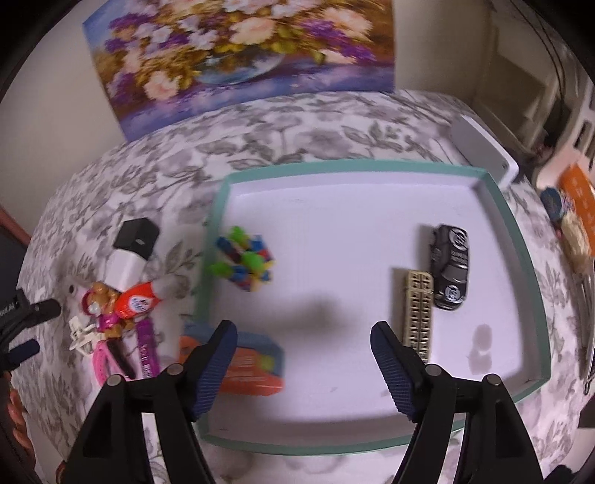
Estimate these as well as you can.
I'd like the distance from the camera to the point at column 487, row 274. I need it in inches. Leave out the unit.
6.4
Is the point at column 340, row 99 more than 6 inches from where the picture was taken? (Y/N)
Y
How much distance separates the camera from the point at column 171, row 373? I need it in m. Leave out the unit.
0.067
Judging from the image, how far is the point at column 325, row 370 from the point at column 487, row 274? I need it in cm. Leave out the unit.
17.0
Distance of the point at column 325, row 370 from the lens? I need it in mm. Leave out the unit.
149
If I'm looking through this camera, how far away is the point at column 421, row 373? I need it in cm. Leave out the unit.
6.9
